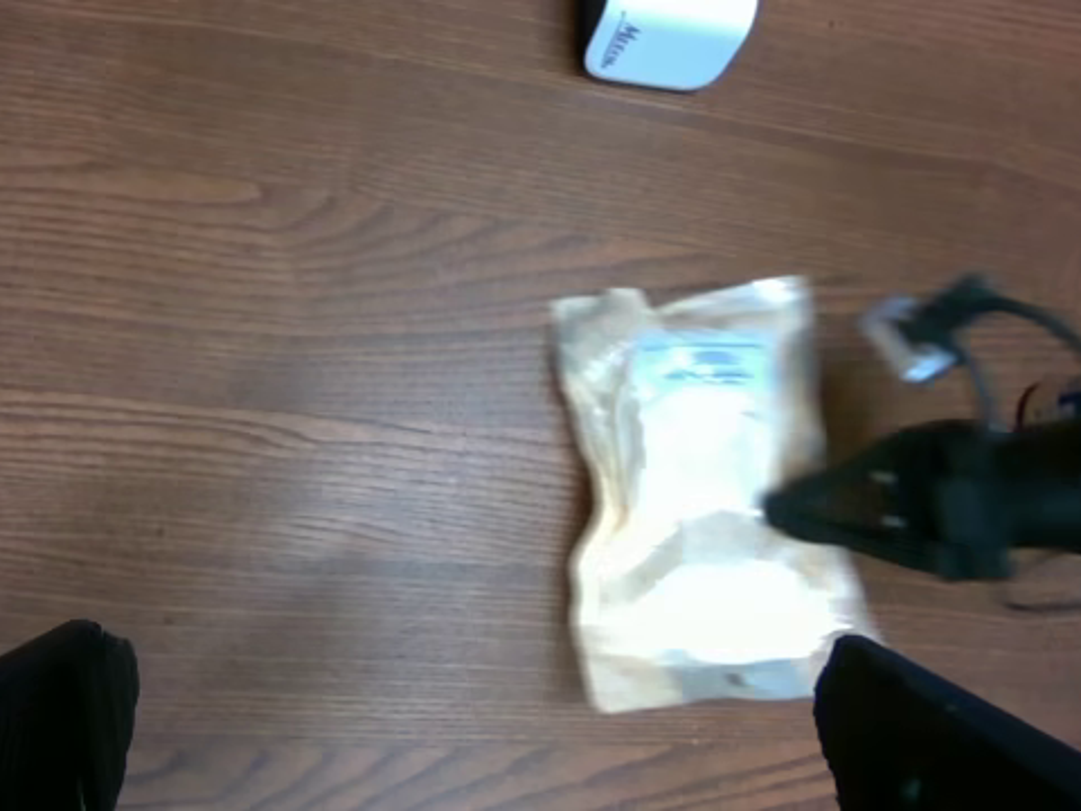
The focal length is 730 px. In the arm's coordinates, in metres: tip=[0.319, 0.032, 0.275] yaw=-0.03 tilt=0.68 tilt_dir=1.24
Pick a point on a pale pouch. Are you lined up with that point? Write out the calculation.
Pale pouch: pixel (719, 604)
Going straight down, the gripper lands at: (334, 575)
Offset right in the picture ≈ 0.203 m
Offset up in the picture ≈ -0.015 m
Picture right, in the arm's axes = (cos(yaw), sin(yaw)) = (cos(-0.03), sin(-0.03)) = (1.000, -0.030)
Picture up, in the arm's axes = (-sin(yaw), cos(yaw)) = (0.030, 1.000)
Move = offset right · picture right + offset up · picture up = 0.203 · (1.000, -0.030) + (-0.015) · (0.030, 1.000) = (0.203, -0.021) m
New position = tip + move = (0.319, 0.032) + (0.203, -0.021) = (0.522, 0.011) m
Length of the move = √(0.203² + (-0.021)²) = 0.204 m
Lined up (within 0.02 m)? 0.204 ≥ 0.02, so no
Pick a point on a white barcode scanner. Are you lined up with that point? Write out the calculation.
White barcode scanner: pixel (663, 43)
Going straight down, the gripper lands at: (334, 575)
Offset right in the picture ≈ 0.169 m
Offset up in the picture ≈ 0.298 m
Picture right, in the arm's axes = (cos(yaw), sin(yaw)) = (cos(-0.03), sin(-0.03)) = (1.000, -0.030)
Picture up, in the arm's axes = (-sin(yaw), cos(yaw)) = (0.030, 1.000)
Move = offset right · picture right + offset up · picture up = 0.169 · (1.000, -0.030) + 0.298 · (0.030, 1.000) = (0.178, 0.293) m
New position = tip + move = (0.319, 0.032) + (0.178, 0.293) = (0.497, 0.325) m
Length of the move = √(0.178² + 0.293²) = 0.343 m
Lined up (within 0.02 m)? 0.343 ≥ 0.02, so no
